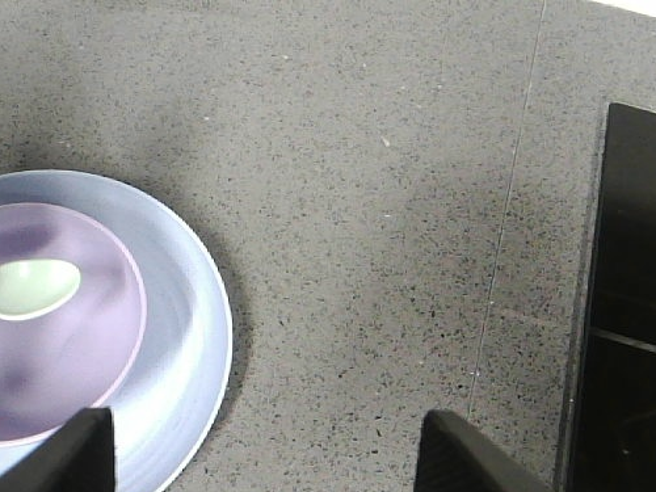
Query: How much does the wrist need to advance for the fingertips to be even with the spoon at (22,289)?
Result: 219 mm
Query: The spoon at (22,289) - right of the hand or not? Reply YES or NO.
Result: NO
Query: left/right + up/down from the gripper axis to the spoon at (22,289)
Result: 128 mm left; 50 mm down
